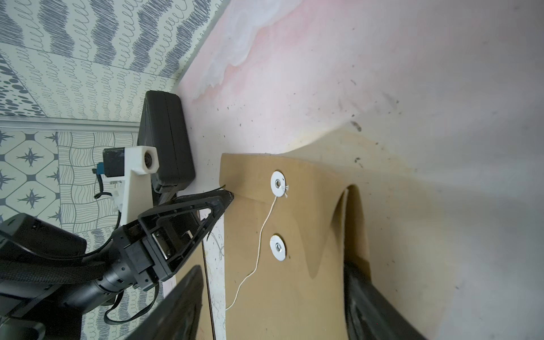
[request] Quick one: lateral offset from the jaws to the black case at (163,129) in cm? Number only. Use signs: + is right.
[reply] -20.3
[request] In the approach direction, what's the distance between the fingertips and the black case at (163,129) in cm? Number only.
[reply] 28.6
